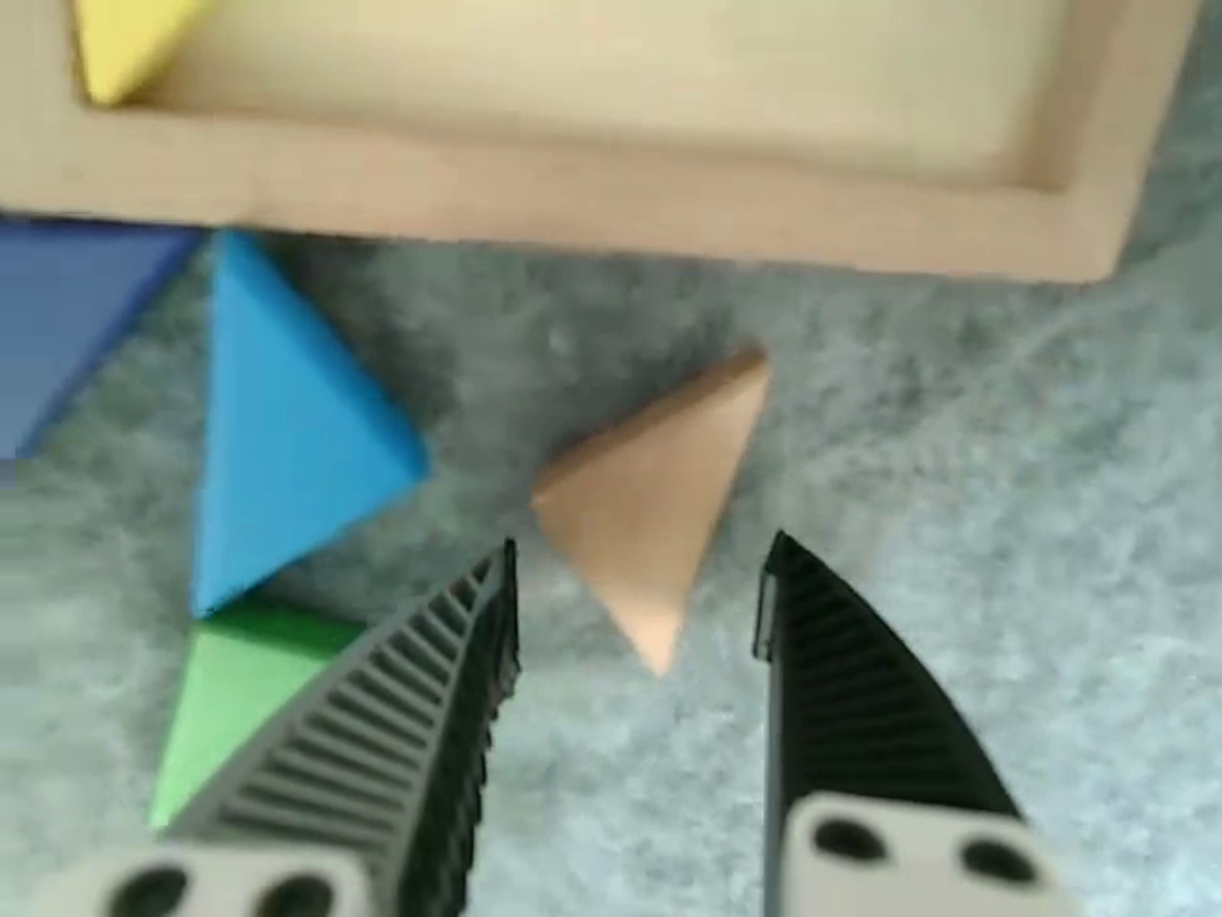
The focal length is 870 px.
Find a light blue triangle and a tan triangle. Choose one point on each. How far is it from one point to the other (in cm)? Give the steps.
Light blue triangle: pixel (289, 446), depth ≈ 9.4 cm
Tan triangle: pixel (653, 493), depth ≈ 11.0 cm
Difference across the image ≈ 4.1 cm
Depth difference = 11.0 − 9.4 = 1.6 cm
Total distance = √(difference across the image² + depth difference²) = √(4.1² + 1.6²) = 4.4 cm
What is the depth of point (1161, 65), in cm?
9.4
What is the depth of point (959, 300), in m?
0.111
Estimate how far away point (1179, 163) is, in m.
0.109
